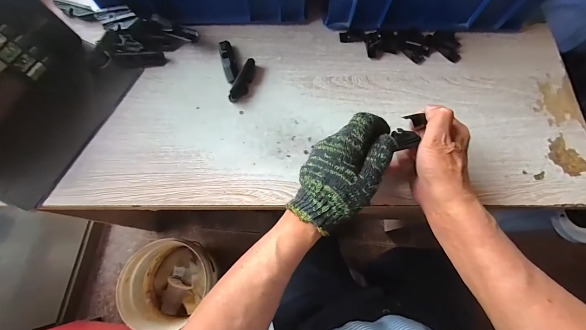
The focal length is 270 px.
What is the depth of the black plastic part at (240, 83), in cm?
40.0
